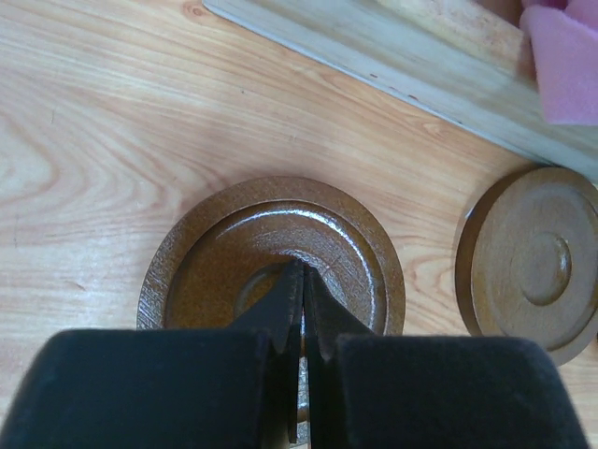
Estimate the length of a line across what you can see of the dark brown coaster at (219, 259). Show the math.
Physical span ≈ 9.6 cm
Edges: (157, 251), (397, 256)
Span in the image = √((397 - 157)² + (256 - 251)²) = 240 px
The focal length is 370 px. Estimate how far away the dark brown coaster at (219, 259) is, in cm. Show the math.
Distance from the camera = focal length · physical span / span in the image = 370 · 9.6 / 240 = 14.8 cm
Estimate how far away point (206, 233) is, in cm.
13.3
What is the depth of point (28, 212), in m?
0.123
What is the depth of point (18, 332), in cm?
12.4
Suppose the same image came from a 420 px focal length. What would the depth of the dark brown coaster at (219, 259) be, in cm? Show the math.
Distance from the camera = focal length · physical span / span in the image = 420 · 9.6 / 240 = 16.8 cm
